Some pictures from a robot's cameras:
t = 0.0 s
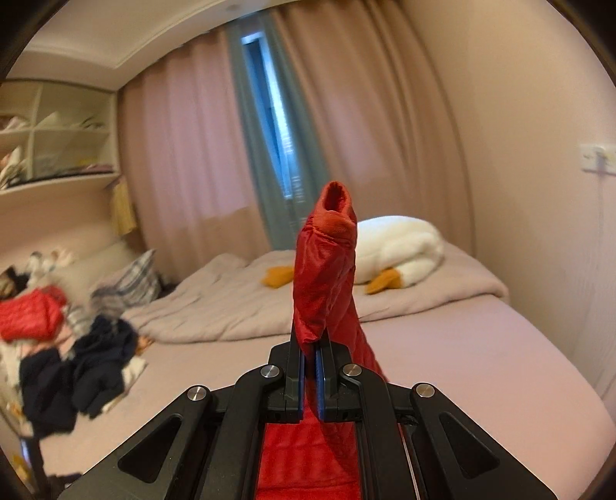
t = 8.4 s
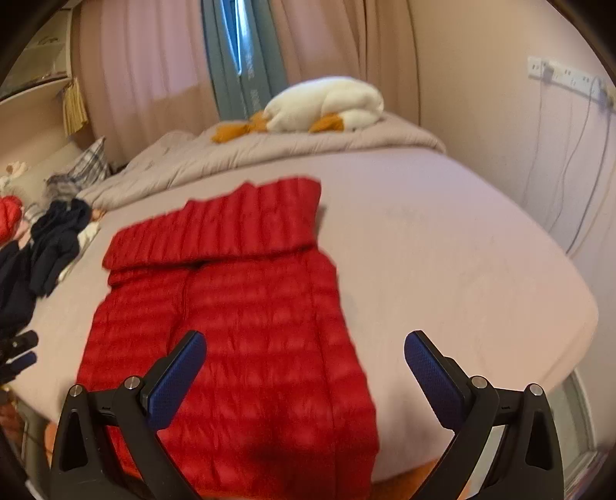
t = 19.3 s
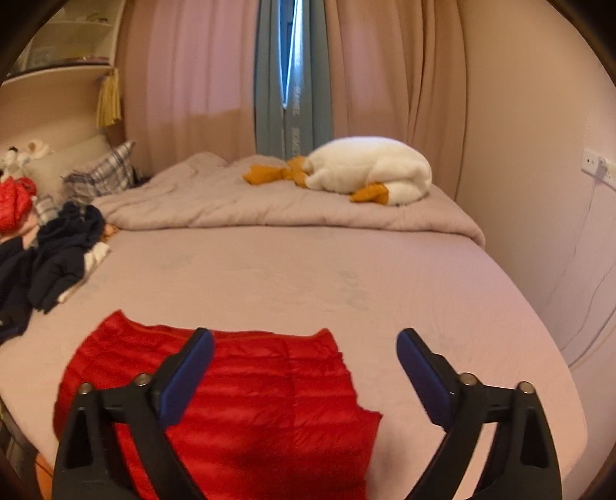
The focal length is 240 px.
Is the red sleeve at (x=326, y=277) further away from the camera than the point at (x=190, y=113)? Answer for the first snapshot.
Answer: No.
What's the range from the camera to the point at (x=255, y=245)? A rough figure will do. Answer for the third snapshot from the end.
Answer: 148 cm.
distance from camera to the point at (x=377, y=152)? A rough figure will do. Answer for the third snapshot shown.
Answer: 71 cm.
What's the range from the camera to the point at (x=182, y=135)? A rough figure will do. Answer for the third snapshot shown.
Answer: 121 cm.
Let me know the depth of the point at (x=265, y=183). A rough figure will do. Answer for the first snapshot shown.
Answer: 132 cm.
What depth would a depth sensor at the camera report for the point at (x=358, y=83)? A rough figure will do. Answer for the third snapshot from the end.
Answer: 108 cm.
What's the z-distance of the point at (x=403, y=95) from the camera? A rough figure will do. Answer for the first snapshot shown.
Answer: 106 cm.
